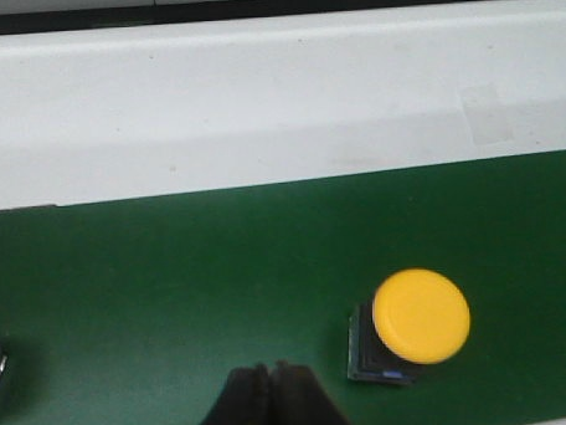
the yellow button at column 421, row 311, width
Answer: 39 mm
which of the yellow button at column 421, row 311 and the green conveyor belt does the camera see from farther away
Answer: the green conveyor belt
